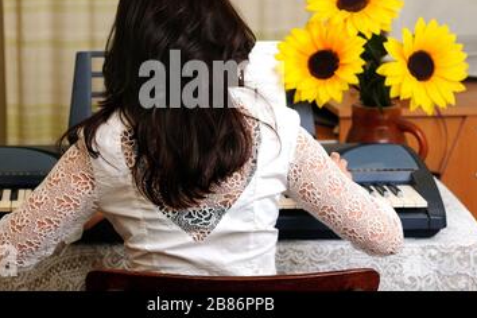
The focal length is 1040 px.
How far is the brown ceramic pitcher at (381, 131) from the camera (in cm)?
202.5
